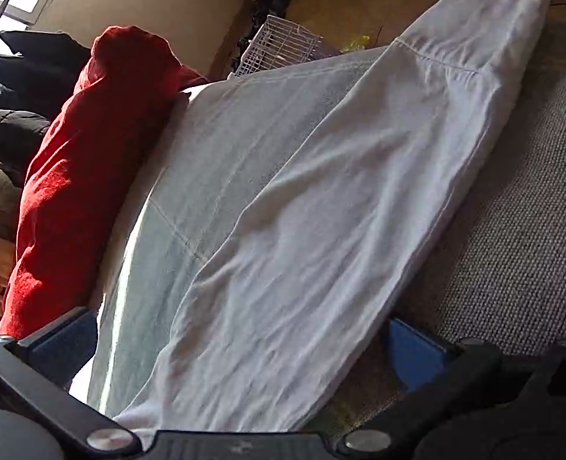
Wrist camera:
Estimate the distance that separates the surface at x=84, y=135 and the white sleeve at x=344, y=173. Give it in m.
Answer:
It comes to 0.482 m.
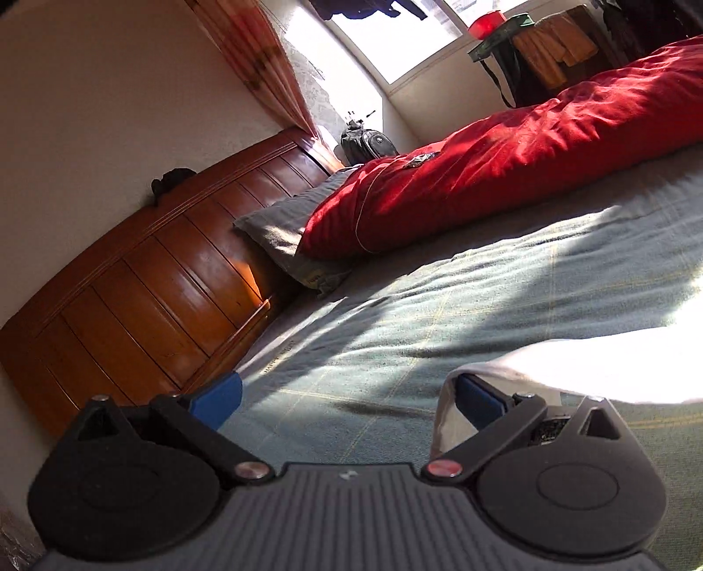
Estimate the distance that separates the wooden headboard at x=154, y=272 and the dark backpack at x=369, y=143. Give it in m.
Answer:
It comes to 1.229 m.
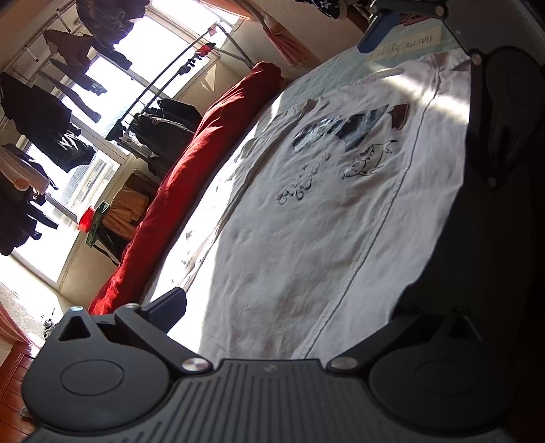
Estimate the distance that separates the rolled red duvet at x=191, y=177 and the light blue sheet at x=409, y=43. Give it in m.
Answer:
It comes to 0.711 m.
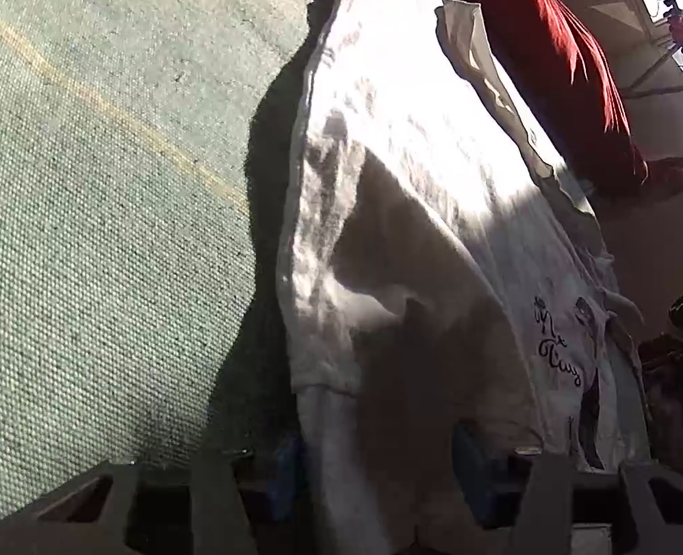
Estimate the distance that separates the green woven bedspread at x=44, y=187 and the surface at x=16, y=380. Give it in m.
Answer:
It comes to 0.049 m.
